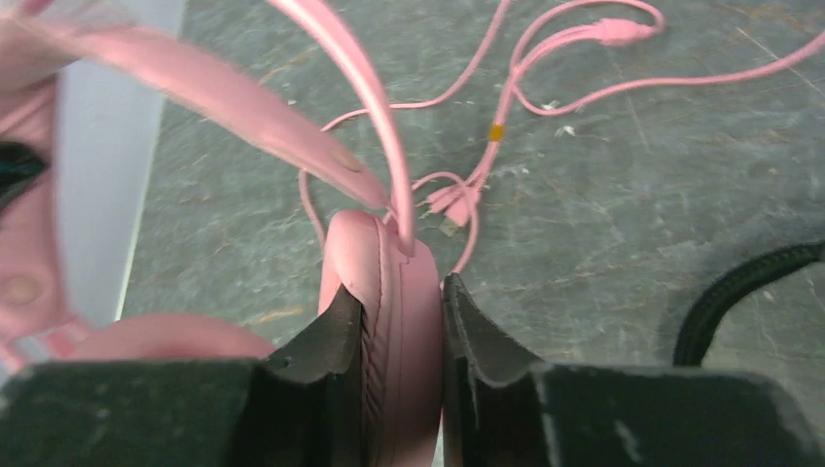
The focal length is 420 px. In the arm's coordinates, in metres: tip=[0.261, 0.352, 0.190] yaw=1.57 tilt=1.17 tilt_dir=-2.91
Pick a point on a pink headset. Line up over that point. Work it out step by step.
Pink headset: at (55, 31)
Going straight down, the gripper lands at: (405, 282)
Gap right in the picture: about -0.067 m
Gap up in the picture: about 0.066 m
Picture right, in the arm's axes = (cos(yaw), sin(yaw)) = (cos(1.57), sin(1.57)) = (0.001, 1.000)
Picture up, in the arm's axes = (-sin(yaw), cos(yaw)) = (-1.000, 0.001)
Move = gap right * picture right + gap up * picture up = -0.067 * (0.001, 1.000) + 0.066 * (-1.000, 0.001) = (-0.066, -0.067) m
New position = tip + move = (0.261, 0.352) + (-0.066, -0.067) = (0.195, 0.285) m
Distance to move = sqrt((-0.066)^2 + (-0.067)^2) = 0.094 m
Lined up before moving (within 0.02 m)? 0.094 >= 0.02, so no
